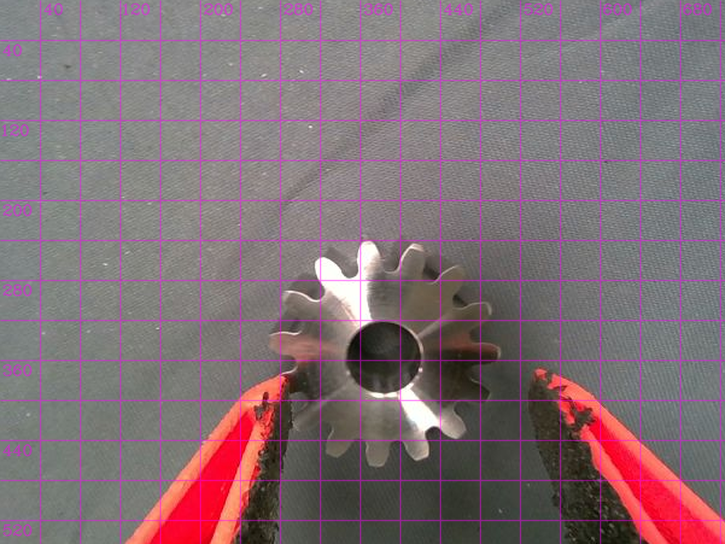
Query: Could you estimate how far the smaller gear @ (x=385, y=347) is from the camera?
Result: The camera depth at the smaller gear @ (x=385, y=347) is 4.4 inches.
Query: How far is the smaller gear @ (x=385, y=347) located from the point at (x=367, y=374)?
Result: Between the smaller gear @ (x=385, y=347) and the point at (x=367, y=374), the distance is 0.3 inches.
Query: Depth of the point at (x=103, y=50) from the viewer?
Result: Judging by eye, the point at (x=103, y=50) is 4.6 inches from the camera.
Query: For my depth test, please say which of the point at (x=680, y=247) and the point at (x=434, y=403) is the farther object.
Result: In this photo, of the point at (x=680, y=247) and the point at (x=434, y=403), the more distant one is the point at (x=680, y=247).
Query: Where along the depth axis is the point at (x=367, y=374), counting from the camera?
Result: The photo places the point at (x=367, y=374) at a depth of 4.2 inches.
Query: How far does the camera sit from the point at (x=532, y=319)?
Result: Measured from the camera, the point at (x=532, y=319) is 5.1 inches away.
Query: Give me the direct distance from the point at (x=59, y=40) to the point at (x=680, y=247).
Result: Taking depth into account, the point at (x=59, y=40) and the point at (x=680, y=247) are 6.7 inches apart.
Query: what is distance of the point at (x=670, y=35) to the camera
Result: The point at (x=670, y=35) sits 4.6 inches from the camera.
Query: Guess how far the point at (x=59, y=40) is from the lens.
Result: The camera is separated from the point at (x=59, y=40) by 4.5 inches.
